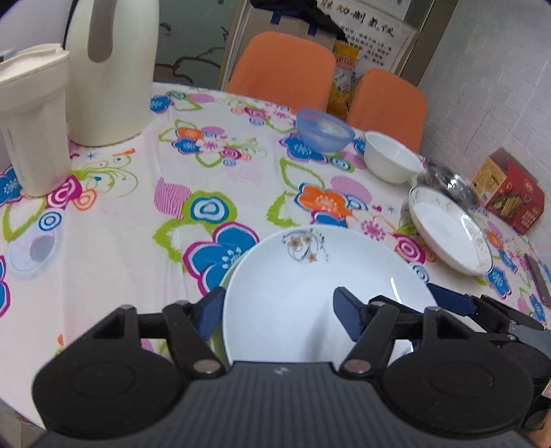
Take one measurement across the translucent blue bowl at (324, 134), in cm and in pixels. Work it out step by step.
Real size: about 8.6 cm
Edge pixels: (296, 119), (347, 145)
Apparent size = sqrt((347 - 296)^2 + (145 - 119)^2) = 57 px
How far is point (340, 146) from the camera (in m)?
0.374
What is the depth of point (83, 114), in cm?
21.3
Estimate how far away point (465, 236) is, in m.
0.353
